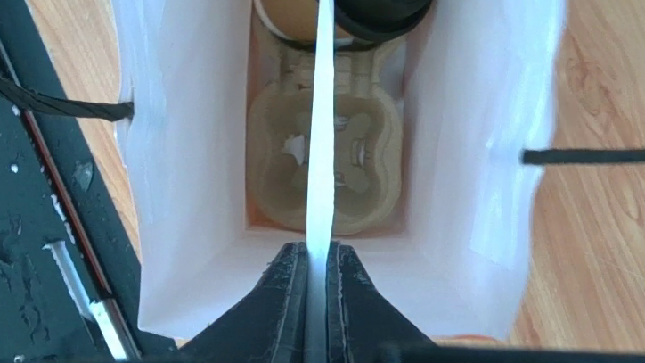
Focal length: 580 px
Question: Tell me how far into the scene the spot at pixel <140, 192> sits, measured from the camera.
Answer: 17.0 cm

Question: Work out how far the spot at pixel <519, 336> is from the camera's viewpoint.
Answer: 44.1 cm

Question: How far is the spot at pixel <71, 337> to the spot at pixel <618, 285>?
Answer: 42.3 cm

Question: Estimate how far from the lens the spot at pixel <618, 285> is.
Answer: 43.9 cm

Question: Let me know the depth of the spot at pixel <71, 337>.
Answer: 43.9 cm

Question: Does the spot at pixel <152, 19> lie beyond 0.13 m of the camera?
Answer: Yes

